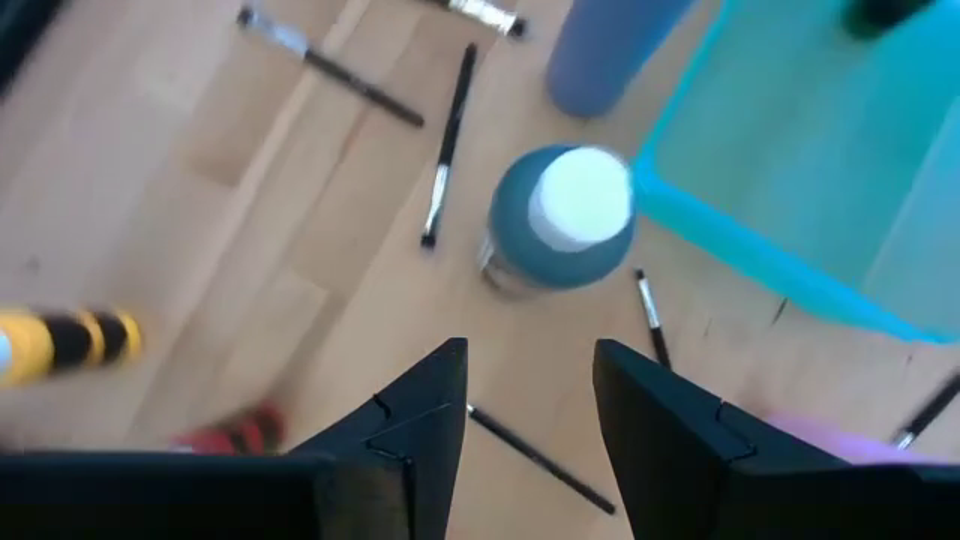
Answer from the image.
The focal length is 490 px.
Horizontally, the grey-blue bottle at pixel x=558, y=218 is offset from the gripper to the right.
To line up on the grey-blue bottle at pixel x=558, y=218, the camera view shows the gripper should go up.
Moving straight along its axis, the tool tip reaches the level of the grey-blue bottle at pixel x=558, y=218 after 3.5 cm.
